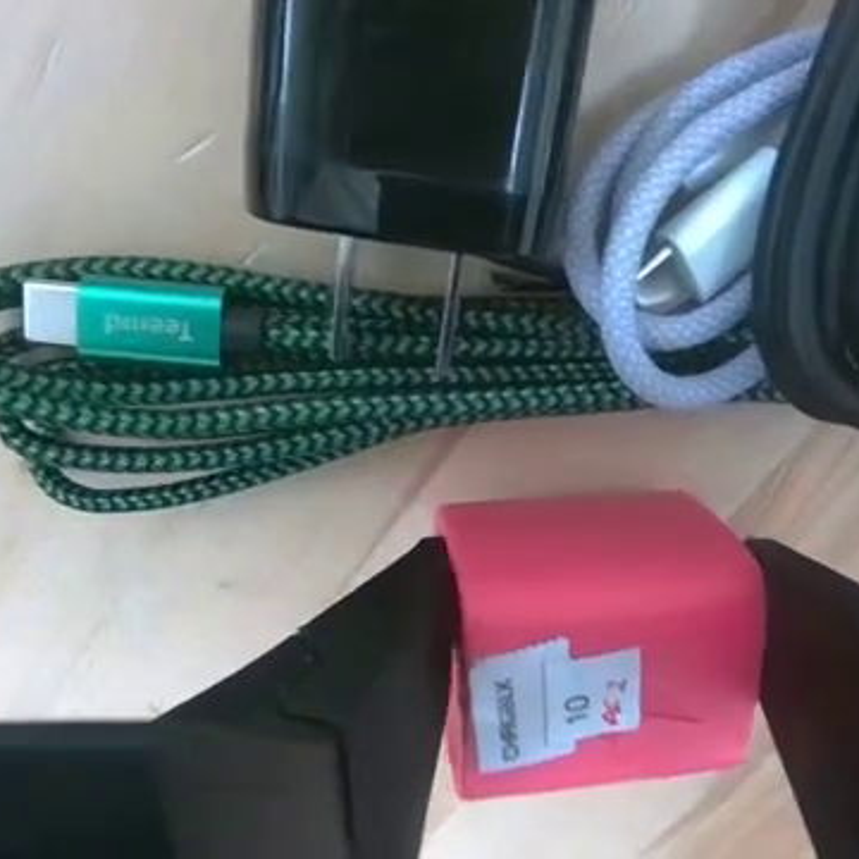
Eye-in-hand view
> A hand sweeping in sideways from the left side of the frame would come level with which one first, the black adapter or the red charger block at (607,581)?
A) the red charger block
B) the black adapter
B
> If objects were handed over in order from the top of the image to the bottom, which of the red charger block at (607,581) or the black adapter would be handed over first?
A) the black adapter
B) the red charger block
A
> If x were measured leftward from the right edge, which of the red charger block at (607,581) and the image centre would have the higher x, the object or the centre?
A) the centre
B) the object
A
